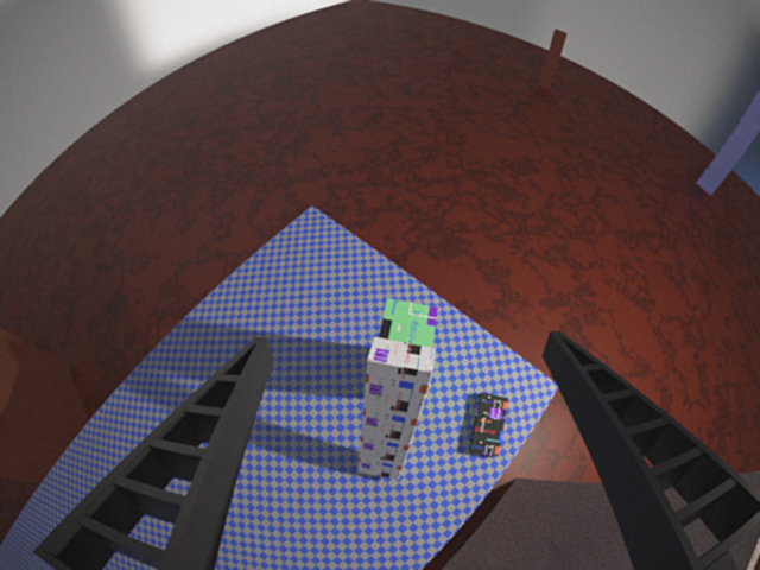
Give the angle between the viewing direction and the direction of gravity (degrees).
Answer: 29
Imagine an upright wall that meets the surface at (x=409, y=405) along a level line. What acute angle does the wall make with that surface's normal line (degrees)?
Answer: 62
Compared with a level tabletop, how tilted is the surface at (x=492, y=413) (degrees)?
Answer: 0
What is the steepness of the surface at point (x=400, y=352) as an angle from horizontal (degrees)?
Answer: 28
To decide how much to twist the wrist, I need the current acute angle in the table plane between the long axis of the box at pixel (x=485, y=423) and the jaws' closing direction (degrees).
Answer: 74
